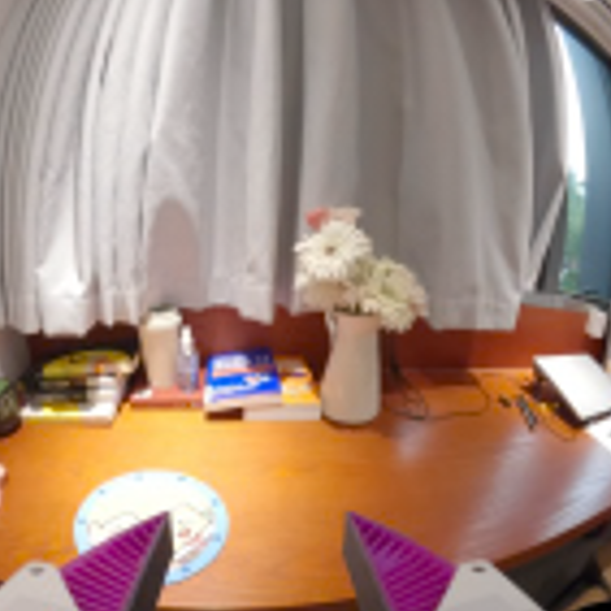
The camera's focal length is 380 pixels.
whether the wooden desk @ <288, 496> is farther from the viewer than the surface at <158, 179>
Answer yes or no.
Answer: no
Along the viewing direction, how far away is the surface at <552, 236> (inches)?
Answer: 37.1 in
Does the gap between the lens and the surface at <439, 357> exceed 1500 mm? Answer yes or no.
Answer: no
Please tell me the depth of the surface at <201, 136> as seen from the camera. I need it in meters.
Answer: 0.644 m
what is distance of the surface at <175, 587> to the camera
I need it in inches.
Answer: 12.9 in
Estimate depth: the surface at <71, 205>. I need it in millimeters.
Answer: 555 mm
